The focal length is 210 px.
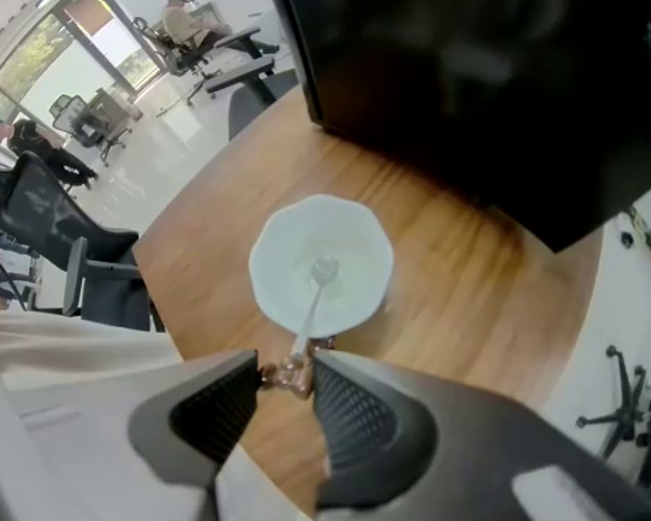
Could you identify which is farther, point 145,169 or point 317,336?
point 145,169

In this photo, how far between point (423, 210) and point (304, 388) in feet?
0.732

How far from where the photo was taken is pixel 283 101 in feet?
1.161

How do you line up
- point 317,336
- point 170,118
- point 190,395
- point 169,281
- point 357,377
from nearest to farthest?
point 190,395 → point 357,377 → point 317,336 → point 169,281 → point 170,118

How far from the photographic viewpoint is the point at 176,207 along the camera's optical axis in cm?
30.7

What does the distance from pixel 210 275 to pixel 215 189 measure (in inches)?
5.89

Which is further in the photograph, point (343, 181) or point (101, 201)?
point (101, 201)

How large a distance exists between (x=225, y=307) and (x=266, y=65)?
2.213 feet

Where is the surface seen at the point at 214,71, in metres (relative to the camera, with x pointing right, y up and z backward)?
(-1.361, 2.520, -1.949)

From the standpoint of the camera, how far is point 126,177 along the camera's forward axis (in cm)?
170.0

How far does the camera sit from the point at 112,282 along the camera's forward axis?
0.605 meters

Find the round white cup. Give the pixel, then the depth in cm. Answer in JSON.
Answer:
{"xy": [361, 269], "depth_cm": 15.3}

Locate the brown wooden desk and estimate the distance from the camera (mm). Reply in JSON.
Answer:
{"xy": [452, 309], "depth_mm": 203}

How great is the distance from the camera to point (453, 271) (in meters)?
0.215

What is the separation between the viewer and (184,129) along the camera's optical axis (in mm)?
1717

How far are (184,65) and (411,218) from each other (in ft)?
8.570

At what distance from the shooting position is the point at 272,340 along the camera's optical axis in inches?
8.67

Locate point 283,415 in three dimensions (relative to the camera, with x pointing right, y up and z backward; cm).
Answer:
(-3.8, -16.2, -19.1)

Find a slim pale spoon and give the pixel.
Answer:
[316, 296]

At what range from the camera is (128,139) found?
1.989 metres
